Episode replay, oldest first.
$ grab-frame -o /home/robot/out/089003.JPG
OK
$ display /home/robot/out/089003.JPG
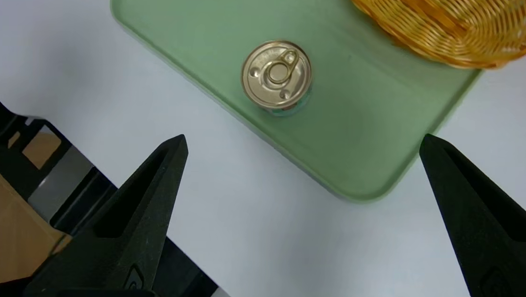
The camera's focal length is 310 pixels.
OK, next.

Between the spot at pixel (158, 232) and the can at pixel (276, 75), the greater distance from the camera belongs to the can at pixel (276, 75).
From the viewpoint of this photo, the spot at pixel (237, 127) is 32.1 cm away.
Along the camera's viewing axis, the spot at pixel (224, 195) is 31.1 cm out.
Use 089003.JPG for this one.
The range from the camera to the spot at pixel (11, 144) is 51.9 cm.
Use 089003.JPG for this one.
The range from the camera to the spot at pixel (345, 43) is 30.9 cm.
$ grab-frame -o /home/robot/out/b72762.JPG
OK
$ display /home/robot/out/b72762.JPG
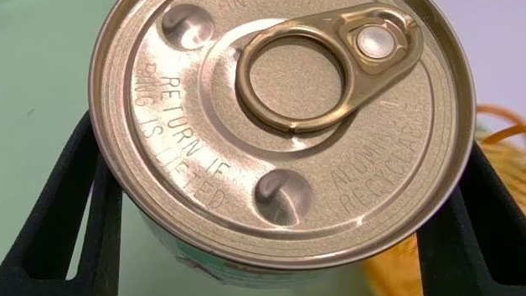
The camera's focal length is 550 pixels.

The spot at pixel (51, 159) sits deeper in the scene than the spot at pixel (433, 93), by 14.9 cm.
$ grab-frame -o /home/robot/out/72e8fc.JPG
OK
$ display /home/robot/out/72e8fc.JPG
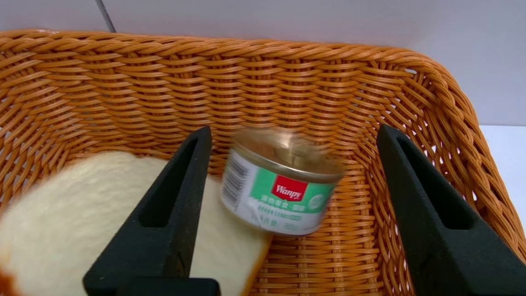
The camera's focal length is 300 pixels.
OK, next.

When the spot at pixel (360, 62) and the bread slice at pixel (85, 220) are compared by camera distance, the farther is the spot at pixel (360, 62).
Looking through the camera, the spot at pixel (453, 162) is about 16.1 cm away.
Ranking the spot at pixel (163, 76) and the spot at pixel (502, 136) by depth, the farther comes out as the spot at pixel (502, 136).
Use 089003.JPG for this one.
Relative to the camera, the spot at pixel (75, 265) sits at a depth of 6.6 cm.
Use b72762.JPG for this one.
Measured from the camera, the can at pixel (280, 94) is 9.5 cm away.
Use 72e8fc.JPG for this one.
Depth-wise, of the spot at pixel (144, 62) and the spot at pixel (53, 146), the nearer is the spot at pixel (144, 62).
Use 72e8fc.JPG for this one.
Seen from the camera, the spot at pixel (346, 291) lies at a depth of 18.8 cm.
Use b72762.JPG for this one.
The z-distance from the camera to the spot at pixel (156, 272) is 22.5 cm.
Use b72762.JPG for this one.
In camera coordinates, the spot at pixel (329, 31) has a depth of 9.9 cm.
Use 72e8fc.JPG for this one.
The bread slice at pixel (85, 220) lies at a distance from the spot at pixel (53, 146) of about 9.2 cm.
